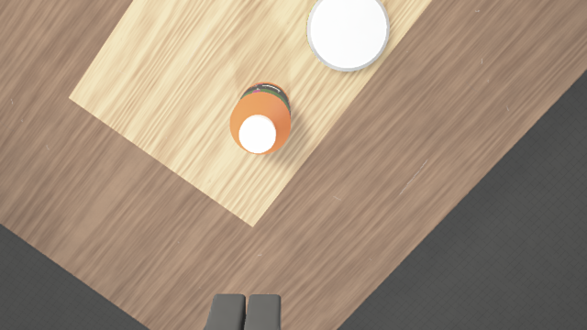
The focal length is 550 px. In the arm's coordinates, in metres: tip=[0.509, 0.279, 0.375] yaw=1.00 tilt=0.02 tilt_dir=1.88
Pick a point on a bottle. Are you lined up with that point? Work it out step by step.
Bottle: at (261, 118)
Spot straight below the gripper: (272, 133)
Offset right in the picture ~ -0.009 m
Offset up in the picture ~ 0.012 m
Picture right, in the arm's axes = (cos(yaw), sin(yaw)) = (cos(1.00), sin(1.00)) = (0.540, 0.841)
Picture up, in the arm's axes = (-sin(yaw), cos(yaw)) = (-0.841, 0.540)
Move = offset right * picture right + offset up * picture up = -0.009 * (0.540, 0.841) + 0.012 * (-0.841, 0.540) = (-0.015, -0.001) m
Target = tip + move = (0.509, 0.279) + (-0.015, -0.001) = (0.494, 0.278) m
Distance to move = sqrt((-0.015)**2 + (-0.001)**2) = 0.015 m
Lined up (within 0.02 m)? 0.015 < 0.02, so yes
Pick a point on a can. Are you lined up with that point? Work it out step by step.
Can: at (348, 32)
Spot straight below the gripper: (272, 133)
Offset right in the picture ~ 0.073 m
Offset up in the picture ~ 0.080 m
Picture right, in the arm's axes = (cos(yaw), sin(yaw)) = (cos(1.00), sin(1.00)) = (0.540, 0.841)
Picture up, in the arm's axes = (-sin(yaw), cos(yaw)) = (-0.841, 0.540)
Move = offset right * picture right + offset up * picture up = 0.073 * (0.540, 0.841) + 0.080 * (-0.841, 0.540) = (-0.028, 0.105) m
Target = tip + move = (0.509, 0.279) + (-0.028, 0.105) = (0.481, 0.384) m
Distance to move = sqrt((-0.028)**2 + 0.105**2) = 0.109 m
Lined up (within 0.02 m)? 0.109 >= 0.02, so no
